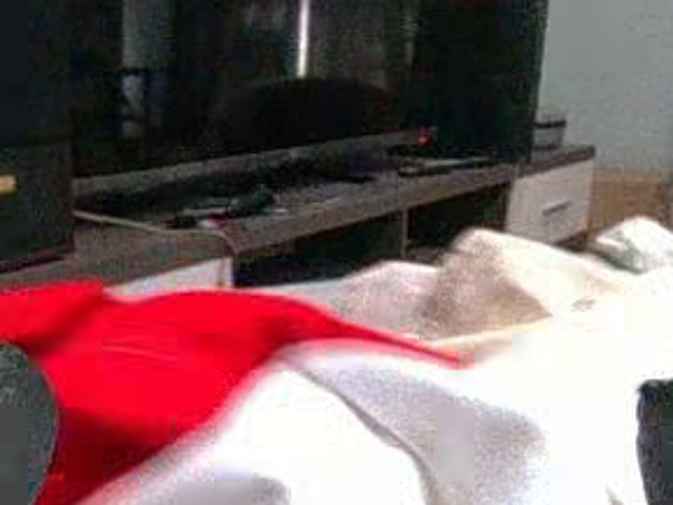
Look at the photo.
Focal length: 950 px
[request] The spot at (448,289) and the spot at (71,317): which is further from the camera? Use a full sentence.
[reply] In this photo, of the spot at (448,289) and the spot at (71,317), the more distant one is the spot at (448,289).
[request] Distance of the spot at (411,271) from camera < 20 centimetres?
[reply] no
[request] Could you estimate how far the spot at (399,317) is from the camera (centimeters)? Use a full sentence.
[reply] Measured from the camera, the spot at (399,317) is 52.1 centimetres away.
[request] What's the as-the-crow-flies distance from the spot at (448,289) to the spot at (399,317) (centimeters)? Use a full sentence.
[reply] Measured in 3D, the distance from the spot at (448,289) to the spot at (399,317) is 3.4 centimetres.
